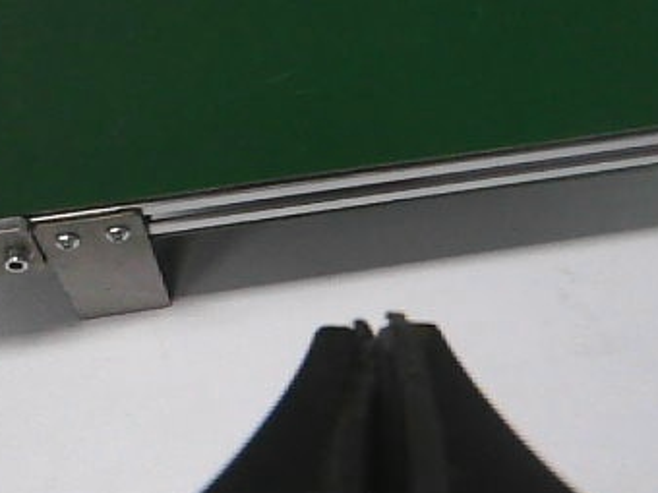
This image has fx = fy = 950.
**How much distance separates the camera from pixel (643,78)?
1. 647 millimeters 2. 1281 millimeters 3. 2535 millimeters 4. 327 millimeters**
4

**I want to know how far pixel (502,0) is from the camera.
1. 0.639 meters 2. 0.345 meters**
2

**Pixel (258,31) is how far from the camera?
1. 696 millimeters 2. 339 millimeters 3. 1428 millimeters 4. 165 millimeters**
2

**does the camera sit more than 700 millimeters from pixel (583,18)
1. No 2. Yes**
1

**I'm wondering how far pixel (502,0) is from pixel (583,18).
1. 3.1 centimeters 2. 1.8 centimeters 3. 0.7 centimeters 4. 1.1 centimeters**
1

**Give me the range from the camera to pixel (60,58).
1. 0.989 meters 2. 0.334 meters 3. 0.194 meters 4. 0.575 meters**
2

